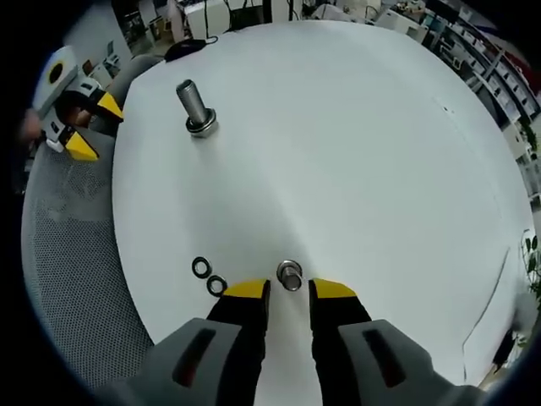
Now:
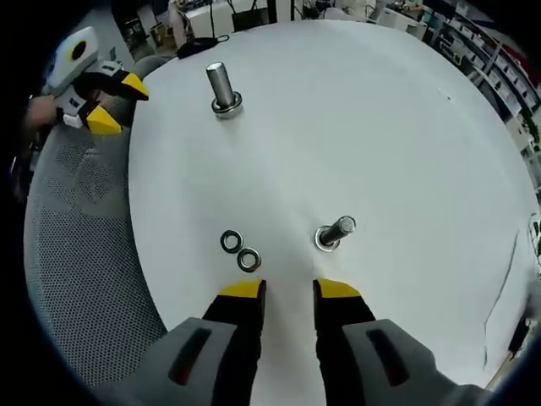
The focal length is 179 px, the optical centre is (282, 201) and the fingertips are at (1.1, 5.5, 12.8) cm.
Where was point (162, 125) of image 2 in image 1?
[143, 138]
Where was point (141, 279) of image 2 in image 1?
[125, 289]
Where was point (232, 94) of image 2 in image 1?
[205, 112]
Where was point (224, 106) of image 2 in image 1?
[198, 125]
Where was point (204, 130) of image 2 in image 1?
[180, 148]
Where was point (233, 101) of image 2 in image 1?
[207, 119]
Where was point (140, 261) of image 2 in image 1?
[124, 273]
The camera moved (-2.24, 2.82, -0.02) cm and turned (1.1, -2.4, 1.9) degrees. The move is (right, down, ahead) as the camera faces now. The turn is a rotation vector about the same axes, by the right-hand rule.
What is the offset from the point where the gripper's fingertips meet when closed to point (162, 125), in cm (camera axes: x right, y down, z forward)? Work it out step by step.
Match in image 1: (143, 138)
Lens distortion: too large to triangulate
Estimated depth ≈ 19.8 cm
Right of the camera ≈ -17.2 cm
Down from the camera ≈ -10.9 cm
Offset = (right, down, depth) - fingertips = (-17.2, -10.9, 19.8) - (1.1, 5.5, 12.8) = (-18.3, -16.4, 7.0) cm
Between the fingers? no
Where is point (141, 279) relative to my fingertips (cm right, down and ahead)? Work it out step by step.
Match in image 1: (125, 289)
Lens distortion: too large to triangulate
Estimated depth ≈ 13.8 cm
Right of the camera ≈ -15.6 cm
Down from the camera ≈ 8.7 cm
Offset = (right, down, depth) - fingertips = (-15.6, 8.7, 13.8) - (1.1, 5.5, 12.8) = (-16.7, 3.2, 1.0) cm
Between the fingers? no
